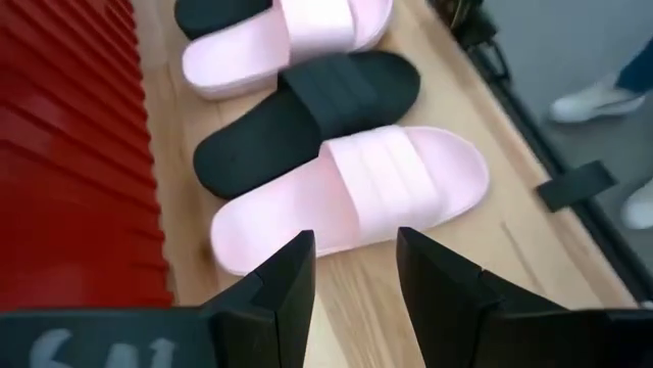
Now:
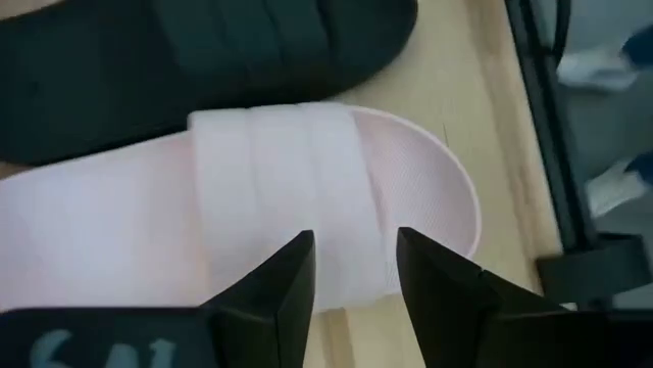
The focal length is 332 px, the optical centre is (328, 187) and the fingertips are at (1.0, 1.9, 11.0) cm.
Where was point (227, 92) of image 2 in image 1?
[336, 130]
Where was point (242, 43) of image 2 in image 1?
[340, 106]
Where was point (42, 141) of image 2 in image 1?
[240, 182]
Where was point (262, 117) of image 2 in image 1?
[359, 138]
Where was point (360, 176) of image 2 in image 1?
[419, 164]
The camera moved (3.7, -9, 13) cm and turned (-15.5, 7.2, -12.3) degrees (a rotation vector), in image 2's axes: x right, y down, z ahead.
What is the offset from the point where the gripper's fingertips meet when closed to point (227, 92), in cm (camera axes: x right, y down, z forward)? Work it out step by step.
Same point in image 1: (336, 130)
Lens distortion: small
With the camera's turn undone = (336, 130) rotated by (15.5, -7.2, 12.3) degrees = (316, 30)
Disparity in x = 316 - 227 = 89 px
Pixels from centre = 316 - 328 = -12 px
Depth = (focal length * move right - pixels from centre * move ahead) / disparity = (332 * 3.7 - (-12) * 13) / 89 = (1228.4 - (-156)) / 89 = 1384.4 / 89 = 15.6 cm
Right of the camera = (x - centre x) * depth / focal length = (227 - 328) * 15.6 / 332 = -4.7 cm
Down from the camera = (y - centre y) * depth / focal length = (92 - 187) * 15.6 / 332 = -4.5 cm
Offset = (right, down, depth) - fingertips = (-4.7, -4.5, 15.6) - (1.0, 1.9, 11.0) = (-5.7, -6.4, 4.6) cm
Between the fingers? no
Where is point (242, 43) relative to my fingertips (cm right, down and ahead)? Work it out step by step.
Same point in image 1: (340, 106)
Lens distortion: small
With the camera's turn undone = (340, 106) rotated by (15.5, -7.2, 12.3) degrees = (327, 2)
Disparity in x = 327 - 242 = 85 px
Pixels from centre = 327 - 328 = -1 px
Depth = (focal length * move right - pixels from centre * move ahead) / disparity = (332 * 3.7 - (-1) * 13) / 85 = (1228.4 - (-13)) / 85 = 1241.4 / 85 = 14.6 cm
Right of the camera = (x - centre x) * depth / focal length = (242 - 328) * 14.6 / 332 = -3.8 cm
Down from the camera = (y - centre y) * depth / focal length = (43 - 187) * 14.6 / 332 = -6.3 cm
Offset = (right, down, depth) - fingertips = (-3.8, -6.3, 14.6) - (1.0, 1.9, 11.0) = (-4.8, -8.2, 3.6) cm
Between the fingers? no
